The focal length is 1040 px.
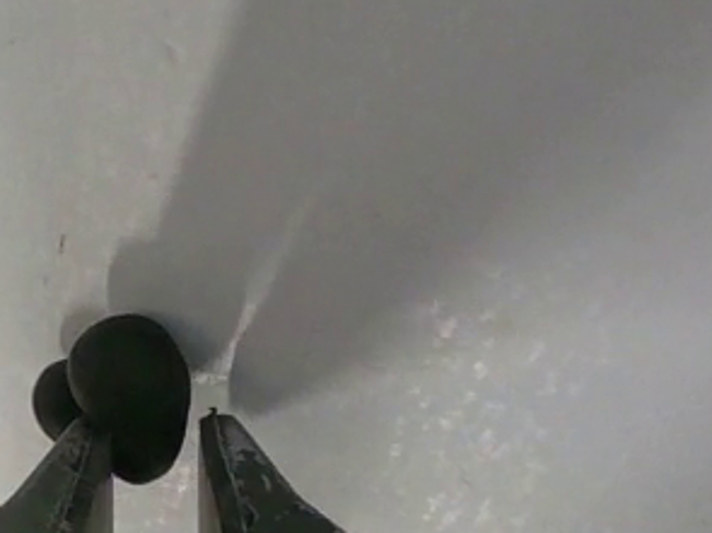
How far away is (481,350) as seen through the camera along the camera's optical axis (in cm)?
13.4

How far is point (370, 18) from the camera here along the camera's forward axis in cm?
10.8

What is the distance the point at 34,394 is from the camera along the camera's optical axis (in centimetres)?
14.8

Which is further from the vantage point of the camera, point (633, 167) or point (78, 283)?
point (78, 283)

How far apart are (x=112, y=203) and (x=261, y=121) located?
0.082ft

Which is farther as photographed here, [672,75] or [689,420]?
[689,420]

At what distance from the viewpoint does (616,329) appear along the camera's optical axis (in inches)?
5.02

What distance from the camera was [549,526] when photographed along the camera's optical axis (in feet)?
0.500

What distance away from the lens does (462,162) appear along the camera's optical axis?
0.117 m

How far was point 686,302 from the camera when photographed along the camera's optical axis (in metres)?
0.123

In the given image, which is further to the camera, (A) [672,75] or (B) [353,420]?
(B) [353,420]

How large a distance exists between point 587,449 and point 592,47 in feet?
0.188

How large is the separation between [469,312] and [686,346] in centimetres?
2.4

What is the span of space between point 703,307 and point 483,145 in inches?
1.22

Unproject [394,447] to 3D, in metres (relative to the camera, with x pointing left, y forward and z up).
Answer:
(-0.005, 0.149, -0.026)

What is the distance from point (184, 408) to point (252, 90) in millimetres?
48

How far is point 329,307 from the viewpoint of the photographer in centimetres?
13.4

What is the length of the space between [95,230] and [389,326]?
40mm

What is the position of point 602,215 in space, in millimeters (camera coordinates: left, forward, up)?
(-25, 118, 5)

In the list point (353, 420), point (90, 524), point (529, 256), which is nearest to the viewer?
point (90, 524)

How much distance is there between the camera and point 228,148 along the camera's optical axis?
0.397 ft

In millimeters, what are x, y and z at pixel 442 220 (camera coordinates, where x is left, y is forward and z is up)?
(-9, 122, 5)

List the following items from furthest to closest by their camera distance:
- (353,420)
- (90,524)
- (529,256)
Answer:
(353,420) > (529,256) > (90,524)
